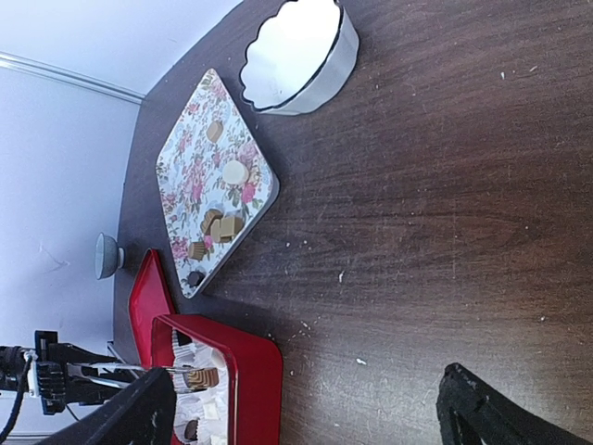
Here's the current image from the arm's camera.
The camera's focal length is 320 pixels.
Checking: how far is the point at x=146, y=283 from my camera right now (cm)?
53.5
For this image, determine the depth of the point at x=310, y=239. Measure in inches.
10.8
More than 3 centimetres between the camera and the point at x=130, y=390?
Yep
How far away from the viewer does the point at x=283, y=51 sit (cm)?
31.9
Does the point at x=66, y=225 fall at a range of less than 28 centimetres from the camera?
Nope
